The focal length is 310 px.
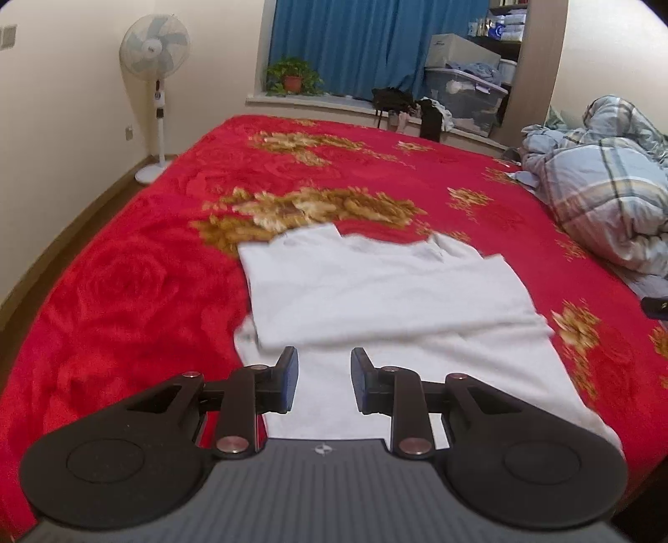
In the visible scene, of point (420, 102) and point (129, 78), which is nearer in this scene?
point (129, 78)

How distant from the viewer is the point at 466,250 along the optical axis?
55.7 cm

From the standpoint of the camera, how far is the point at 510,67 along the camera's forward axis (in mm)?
1708

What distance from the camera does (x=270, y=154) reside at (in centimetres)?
91.6

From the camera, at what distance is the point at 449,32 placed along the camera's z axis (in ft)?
6.292

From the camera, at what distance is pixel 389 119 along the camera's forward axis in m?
1.925

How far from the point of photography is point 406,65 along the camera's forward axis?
2159mm

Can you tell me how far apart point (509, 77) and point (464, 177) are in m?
1.610

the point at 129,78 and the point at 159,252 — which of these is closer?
the point at 159,252

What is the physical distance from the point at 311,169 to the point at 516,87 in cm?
209.0

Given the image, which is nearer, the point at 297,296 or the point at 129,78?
the point at 297,296

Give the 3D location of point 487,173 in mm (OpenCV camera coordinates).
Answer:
(779, -511, 1293)

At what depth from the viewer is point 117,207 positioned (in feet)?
4.778

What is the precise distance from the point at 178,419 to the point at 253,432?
0.77 inches

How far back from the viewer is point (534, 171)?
122.8cm

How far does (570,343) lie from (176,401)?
59.8 cm

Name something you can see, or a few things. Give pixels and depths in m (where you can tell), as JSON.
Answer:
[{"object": "white garment", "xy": [376, 293], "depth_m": 0.425}, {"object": "plaid quilt", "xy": [605, 180]}, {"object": "standing fan", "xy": [155, 50], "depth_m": 1.199}, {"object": "red flowered bedspread", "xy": [125, 293], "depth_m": 0.363}, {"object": "potted plant", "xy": [292, 77], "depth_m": 1.964}, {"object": "storage box", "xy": [463, 96], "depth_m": 1.840}]

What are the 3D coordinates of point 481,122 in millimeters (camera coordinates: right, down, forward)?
(1208, -1217, 1970)
